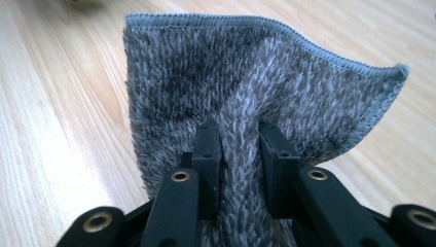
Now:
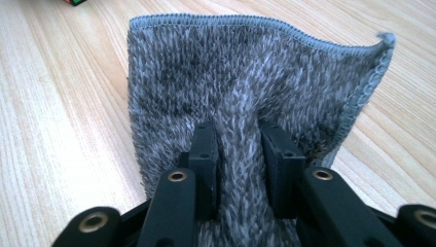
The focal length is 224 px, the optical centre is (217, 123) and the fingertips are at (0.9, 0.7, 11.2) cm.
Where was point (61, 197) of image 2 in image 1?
[59, 210]
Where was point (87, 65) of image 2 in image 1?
[82, 90]
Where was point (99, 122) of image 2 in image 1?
[93, 143]
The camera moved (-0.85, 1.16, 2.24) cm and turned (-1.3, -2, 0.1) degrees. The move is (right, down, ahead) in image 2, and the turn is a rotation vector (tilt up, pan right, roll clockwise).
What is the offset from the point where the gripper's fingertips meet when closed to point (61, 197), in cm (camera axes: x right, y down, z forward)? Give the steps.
Same point in image 1: (59, 210)
Lens distortion: small
Without the rotation = (59, 210) rotated by (1.3, 2, -0.1) degrees = (72, 203)
Shift in x = 72 - 61 = 11 px
Pixels from centre = 72 - 217 = -145 px
Depth = (focal length * move right - pixels from centre * move ahead) / shift = (224 * (-0.85) - (-145) * 2.24) / 11 = (-190.4 - (-324.8)) / 11 = 134.4 / 11 = 12.2 cm
Right of the camera = (x - centre x) * depth / focal length = (61 - 217) * 12.2 / 224 = -8.5 cm
Down from the camera = (y - centre y) * depth / focal length = (197 - 123) * 12.2 / 224 = 4.0 cm
Offset = (right, down, depth) - fingertips = (-8.5, 4.0, 12.2) - (0.9, 0.7, 11.2) = (-9.4, 3.3, 1.0) cm
Between the fingers? no
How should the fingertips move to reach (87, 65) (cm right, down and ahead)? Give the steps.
Same point in image 1: (82, 90)
Lens distortion: small
Without the rotation = (82, 90) rotated by (1.3, 2, -0.1) degrees = (92, 86)
Shift in y = 86 - 65 = 21 px
Pixels from centre = 86 - 123 = -37 px
Depth = (focal length * move down - pixels from centre * move ahead) / shift = (224 * 1.16 - (-37) * 2.24) / 21 = (259.84 - (-82.88)) / 21 = 342.72 / 21 = 16.3 cm
Right of the camera = (x - centre x) * depth / focal length = (87 - 217) * 16.3 / 224 = -9.5 cm
Down from the camera = (y - centre y) * depth / focal length = (65 - 123) * 16.3 / 224 = -4.2 cm
Offset = (right, down, depth) - fingertips = (-9.5, -4.2, 16.3) - (0.9, 0.7, 11.2) = (-10.4, -4.9, 5.1) cm
Between the fingers? no
